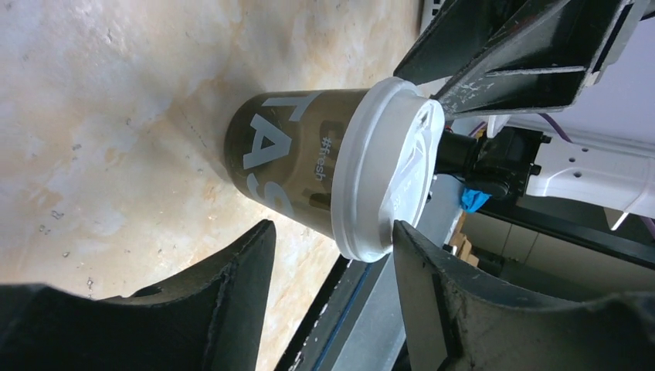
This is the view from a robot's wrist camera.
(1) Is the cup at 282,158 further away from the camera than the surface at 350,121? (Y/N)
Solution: Y
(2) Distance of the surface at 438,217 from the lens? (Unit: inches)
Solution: About 29.1 in
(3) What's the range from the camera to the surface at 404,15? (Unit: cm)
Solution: About 33.0 cm
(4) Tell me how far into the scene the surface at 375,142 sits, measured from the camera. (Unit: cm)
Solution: About 13.6 cm
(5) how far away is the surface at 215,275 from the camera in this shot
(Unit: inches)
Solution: About 3.3 in
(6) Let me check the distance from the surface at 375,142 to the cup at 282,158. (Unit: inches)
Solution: About 2.0 in
